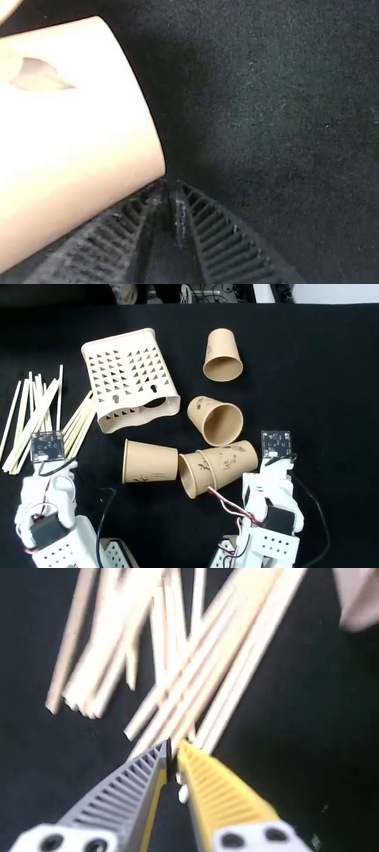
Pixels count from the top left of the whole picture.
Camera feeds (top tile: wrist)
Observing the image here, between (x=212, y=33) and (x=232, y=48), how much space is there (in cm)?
1.1

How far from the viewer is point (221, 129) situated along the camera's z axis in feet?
0.523

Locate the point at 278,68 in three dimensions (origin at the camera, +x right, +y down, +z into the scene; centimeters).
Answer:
(4.0, -3.3, 16.2)

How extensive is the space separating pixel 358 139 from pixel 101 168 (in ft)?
0.386

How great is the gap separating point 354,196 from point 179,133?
0.083 m

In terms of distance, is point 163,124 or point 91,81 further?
point 163,124

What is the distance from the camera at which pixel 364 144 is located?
0.163 m

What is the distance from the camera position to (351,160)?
16.3 cm

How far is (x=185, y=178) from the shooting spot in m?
0.158

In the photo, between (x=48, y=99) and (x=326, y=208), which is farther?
(x=326, y=208)

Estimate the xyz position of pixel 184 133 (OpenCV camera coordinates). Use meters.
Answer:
(-0.002, -0.004, 0.158)

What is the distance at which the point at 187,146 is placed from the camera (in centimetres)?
15.8

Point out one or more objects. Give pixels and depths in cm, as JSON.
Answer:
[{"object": "stacked cup", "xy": [37, 152], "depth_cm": 9.8}]

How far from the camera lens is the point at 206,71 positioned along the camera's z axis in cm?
16.0

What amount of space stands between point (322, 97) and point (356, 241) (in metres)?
0.067

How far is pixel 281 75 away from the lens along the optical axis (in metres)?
0.162

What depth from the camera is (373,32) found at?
0.539 feet
